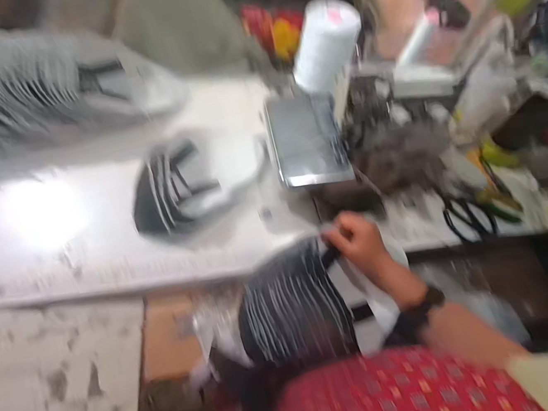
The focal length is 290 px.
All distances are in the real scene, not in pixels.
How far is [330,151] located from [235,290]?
0.30m

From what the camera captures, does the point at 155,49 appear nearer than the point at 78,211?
No

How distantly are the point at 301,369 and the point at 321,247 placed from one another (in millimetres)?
181

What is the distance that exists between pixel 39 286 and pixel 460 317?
2.146 feet

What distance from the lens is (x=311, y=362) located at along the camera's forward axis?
0.40 meters

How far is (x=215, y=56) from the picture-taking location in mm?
763

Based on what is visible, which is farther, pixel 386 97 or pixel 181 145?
pixel 181 145

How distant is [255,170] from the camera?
0.60m

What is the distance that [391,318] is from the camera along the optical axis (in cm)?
46.8

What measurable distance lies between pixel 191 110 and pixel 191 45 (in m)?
0.19

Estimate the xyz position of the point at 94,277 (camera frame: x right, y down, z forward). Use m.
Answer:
(-0.302, 0.122, 0.485)

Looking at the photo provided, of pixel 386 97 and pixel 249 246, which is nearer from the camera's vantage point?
pixel 386 97

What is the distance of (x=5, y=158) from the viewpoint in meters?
0.55

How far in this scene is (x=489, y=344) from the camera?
0.39 meters

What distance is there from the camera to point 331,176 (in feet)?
1.61

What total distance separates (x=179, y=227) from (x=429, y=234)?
1.567ft

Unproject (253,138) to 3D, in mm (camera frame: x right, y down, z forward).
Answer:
(-45, -145, 625)

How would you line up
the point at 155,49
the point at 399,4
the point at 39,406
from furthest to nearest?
the point at 399,4, the point at 155,49, the point at 39,406

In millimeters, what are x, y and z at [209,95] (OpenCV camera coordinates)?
(-163, -276, 723)

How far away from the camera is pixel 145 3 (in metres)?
0.68

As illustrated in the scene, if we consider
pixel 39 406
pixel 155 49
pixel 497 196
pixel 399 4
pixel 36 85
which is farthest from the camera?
pixel 399 4

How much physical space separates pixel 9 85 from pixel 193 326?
1.741 ft

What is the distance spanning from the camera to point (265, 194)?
22.65 inches
